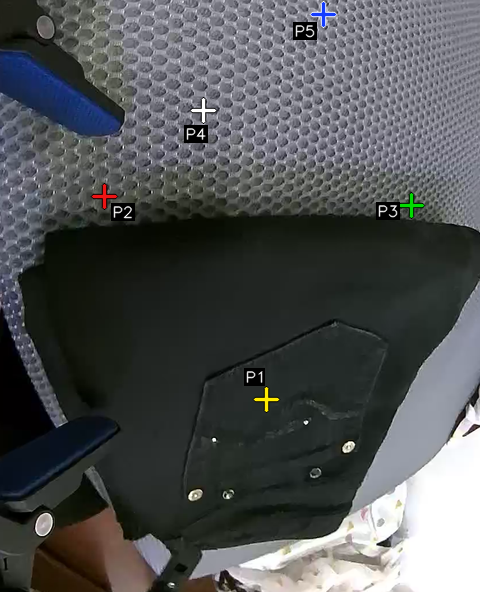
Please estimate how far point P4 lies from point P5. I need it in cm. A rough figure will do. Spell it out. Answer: eight centimetres
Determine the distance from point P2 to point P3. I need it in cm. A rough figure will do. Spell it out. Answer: eighteen centimetres
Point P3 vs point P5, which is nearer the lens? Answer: point P5
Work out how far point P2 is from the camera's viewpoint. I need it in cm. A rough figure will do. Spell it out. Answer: thirteen centimetres
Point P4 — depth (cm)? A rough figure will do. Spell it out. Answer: thirteen centimetres
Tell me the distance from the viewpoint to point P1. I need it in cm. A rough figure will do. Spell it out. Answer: seventeen centimetres
